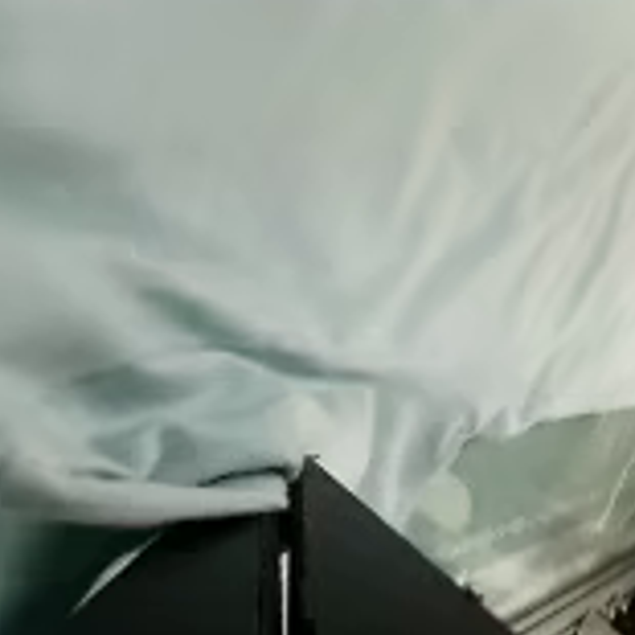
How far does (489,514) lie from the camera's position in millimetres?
413

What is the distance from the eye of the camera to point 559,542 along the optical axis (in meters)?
0.506

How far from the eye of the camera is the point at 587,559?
22.35 inches

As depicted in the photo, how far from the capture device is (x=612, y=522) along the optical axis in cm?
57.2

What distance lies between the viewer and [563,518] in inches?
19.41

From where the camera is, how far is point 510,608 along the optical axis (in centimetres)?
49.7

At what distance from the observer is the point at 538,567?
0.498 metres

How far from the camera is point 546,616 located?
548 mm

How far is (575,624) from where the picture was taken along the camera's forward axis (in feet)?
1.946

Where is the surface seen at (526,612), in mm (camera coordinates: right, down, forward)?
(111, 157, 522)
